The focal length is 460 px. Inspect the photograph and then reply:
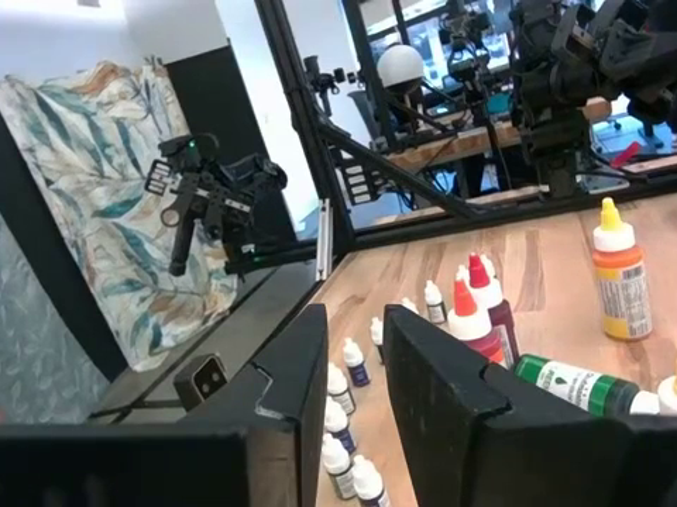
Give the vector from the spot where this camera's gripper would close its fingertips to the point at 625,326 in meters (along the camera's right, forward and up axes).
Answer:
(0.227, 0.270, -0.041)

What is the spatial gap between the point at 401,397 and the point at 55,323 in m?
2.639

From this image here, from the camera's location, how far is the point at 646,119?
52.2cm

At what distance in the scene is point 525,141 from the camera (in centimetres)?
67.0

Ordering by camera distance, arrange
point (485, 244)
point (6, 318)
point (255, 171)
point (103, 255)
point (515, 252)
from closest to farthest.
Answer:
point (515, 252), point (485, 244), point (255, 171), point (6, 318), point (103, 255)

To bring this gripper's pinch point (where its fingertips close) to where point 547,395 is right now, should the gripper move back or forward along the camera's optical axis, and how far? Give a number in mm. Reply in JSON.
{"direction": "back", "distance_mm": 43}

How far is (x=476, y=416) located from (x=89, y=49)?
3.549 m

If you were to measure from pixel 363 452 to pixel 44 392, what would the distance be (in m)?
2.361

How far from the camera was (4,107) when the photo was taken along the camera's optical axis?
225.5 cm

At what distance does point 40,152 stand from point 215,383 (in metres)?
2.494

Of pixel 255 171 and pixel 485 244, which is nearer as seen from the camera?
pixel 485 244

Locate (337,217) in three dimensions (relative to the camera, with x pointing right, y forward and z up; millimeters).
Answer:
(-2, 834, 65)

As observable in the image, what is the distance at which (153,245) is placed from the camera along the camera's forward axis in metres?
2.894

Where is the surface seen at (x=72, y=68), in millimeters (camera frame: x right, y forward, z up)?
(-1655, 2766, 1154)

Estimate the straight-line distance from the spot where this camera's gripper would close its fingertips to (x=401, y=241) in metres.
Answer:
0.709

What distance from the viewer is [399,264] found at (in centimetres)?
71.6

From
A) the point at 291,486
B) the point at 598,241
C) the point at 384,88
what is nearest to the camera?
the point at 291,486

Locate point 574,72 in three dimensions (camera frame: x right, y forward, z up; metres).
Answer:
(0.265, 0.521, 0.204)

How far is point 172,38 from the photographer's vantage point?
330.7 centimetres

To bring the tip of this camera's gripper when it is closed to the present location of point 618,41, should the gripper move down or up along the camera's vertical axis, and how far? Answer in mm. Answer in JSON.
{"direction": "up", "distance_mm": 239}

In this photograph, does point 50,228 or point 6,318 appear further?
point 50,228

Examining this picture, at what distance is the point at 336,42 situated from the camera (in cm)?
288.1

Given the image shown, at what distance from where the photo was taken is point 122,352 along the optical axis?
2641 millimetres

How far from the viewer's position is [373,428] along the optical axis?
37.9 cm

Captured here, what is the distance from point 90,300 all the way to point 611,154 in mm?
2575

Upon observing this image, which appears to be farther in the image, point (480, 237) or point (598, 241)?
point (480, 237)

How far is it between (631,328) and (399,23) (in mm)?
2410
